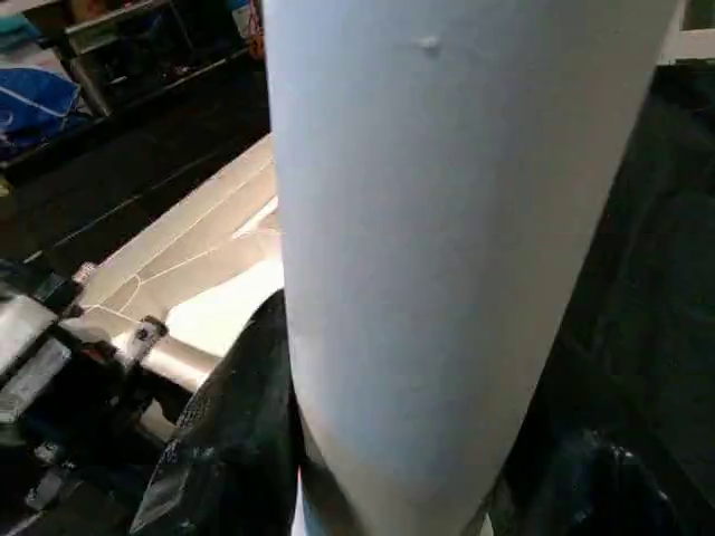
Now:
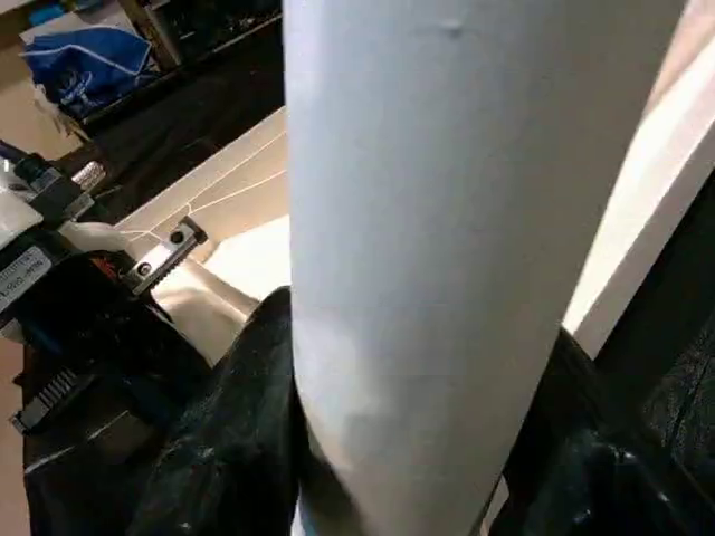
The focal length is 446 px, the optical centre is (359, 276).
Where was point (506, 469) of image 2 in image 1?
on the gripper
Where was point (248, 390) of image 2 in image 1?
on the gripper
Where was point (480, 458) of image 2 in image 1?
on the gripper
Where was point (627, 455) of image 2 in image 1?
on the gripper
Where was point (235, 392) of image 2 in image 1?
on the gripper
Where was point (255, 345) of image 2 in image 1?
on the gripper
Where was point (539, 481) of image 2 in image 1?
on the gripper
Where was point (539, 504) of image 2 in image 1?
on the gripper
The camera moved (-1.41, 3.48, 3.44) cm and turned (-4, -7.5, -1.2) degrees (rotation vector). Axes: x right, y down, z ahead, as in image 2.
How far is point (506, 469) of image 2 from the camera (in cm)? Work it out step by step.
Match in image 1: it moves with the camera, so can't triangulate
Depth ~ 7.8 cm
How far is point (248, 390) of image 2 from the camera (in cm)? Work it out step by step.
Match in image 1: it moves with the camera, so can't triangulate
Depth ~ 6.7 cm
